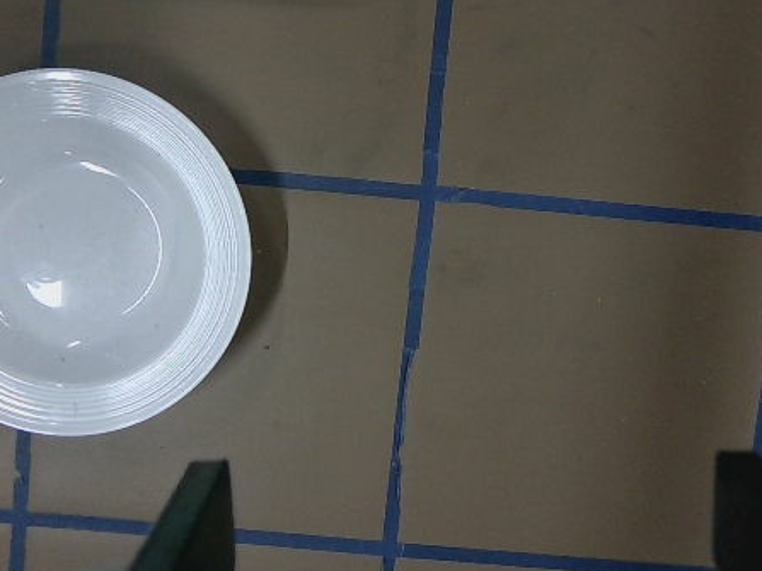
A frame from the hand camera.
For alignment with the plate at pixel (x=67, y=237), the direction of travel is left.
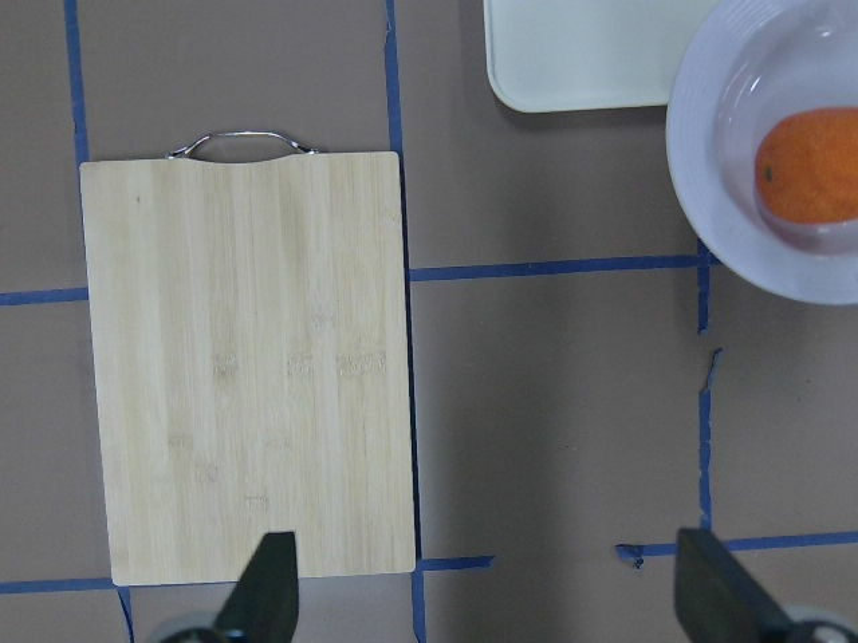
For alignment with the plate at pixel (x=767, y=60), the direction of travel is right.
